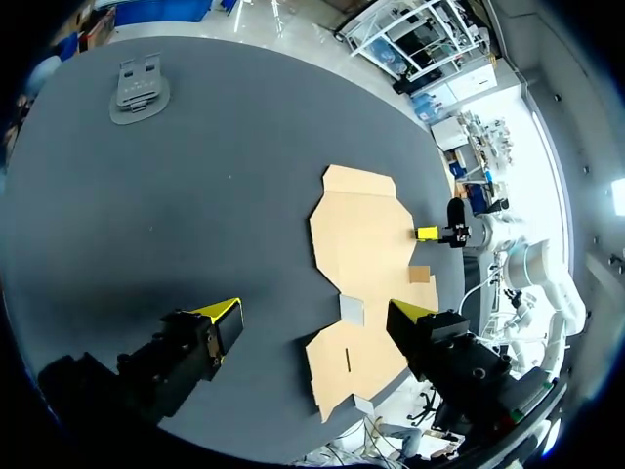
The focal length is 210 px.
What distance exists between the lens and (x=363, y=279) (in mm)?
291

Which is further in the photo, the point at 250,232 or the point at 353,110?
the point at 353,110

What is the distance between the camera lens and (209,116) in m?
0.195

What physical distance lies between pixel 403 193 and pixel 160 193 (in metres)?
0.427

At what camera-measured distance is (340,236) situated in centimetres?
27.7

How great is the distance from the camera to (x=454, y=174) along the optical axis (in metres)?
3.165

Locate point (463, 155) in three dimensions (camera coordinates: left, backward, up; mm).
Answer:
(-2985, -3151, 1474)

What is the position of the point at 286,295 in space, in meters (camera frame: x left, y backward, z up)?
(0.031, -0.219, -0.073)

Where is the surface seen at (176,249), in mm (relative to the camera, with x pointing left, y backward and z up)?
(128, -160, -19)

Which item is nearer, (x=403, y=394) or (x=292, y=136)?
(x=292, y=136)

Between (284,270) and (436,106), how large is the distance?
387.3 cm

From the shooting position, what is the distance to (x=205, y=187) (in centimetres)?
18.6

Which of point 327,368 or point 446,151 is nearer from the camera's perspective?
point 327,368

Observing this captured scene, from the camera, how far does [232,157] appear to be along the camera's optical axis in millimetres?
208

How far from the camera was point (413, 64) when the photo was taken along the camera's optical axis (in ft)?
6.945

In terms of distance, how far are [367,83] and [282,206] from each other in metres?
2.651

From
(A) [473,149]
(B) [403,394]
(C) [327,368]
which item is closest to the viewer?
(C) [327,368]

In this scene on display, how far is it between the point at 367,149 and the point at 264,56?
0.262 metres

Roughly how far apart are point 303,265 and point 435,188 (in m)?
0.523

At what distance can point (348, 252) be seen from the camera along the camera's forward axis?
0.280 metres

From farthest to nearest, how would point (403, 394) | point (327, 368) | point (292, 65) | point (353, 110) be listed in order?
1. point (403, 394)
2. point (353, 110)
3. point (292, 65)
4. point (327, 368)

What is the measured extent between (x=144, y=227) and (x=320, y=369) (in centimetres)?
24.6

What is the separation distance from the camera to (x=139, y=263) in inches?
5.32
